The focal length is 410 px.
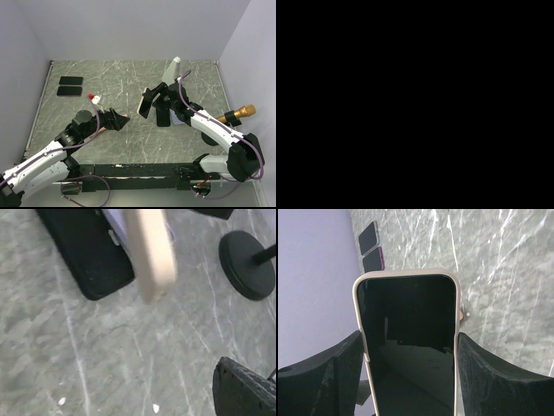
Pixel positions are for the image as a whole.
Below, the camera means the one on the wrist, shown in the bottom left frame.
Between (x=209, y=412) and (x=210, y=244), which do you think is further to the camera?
(x=210, y=244)

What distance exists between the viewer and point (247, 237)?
61.8cm

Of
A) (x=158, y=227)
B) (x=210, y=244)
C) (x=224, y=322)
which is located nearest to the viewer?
(x=158, y=227)

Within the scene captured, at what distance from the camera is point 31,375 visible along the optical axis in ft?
1.119

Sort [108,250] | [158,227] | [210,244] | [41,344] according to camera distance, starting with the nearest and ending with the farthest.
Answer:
[158,227] → [41,344] → [108,250] → [210,244]

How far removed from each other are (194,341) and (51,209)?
0.220 m

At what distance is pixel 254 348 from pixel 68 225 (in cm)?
29.9

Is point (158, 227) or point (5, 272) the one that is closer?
point (158, 227)

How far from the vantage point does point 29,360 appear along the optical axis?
13.54 inches

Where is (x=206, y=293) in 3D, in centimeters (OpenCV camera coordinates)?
(8.8, -2.5, 53.4)

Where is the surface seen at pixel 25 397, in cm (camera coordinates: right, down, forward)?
(-9.3, 7.0, 33.1)

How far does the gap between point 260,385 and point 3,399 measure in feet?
0.836

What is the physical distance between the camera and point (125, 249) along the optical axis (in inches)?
18.27

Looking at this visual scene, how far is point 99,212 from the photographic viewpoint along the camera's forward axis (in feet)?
1.491

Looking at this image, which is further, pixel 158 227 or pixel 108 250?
pixel 108 250

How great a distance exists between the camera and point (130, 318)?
0.434 m

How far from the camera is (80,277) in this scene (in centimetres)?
40.0

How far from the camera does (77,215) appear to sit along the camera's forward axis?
43.4 cm

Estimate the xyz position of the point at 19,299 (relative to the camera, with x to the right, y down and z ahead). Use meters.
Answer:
(-0.106, -0.011, 0.358)

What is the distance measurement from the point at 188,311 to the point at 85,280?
15.1cm

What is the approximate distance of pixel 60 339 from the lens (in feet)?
1.219

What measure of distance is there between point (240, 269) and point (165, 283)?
0.422m

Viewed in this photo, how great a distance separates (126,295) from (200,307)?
115mm
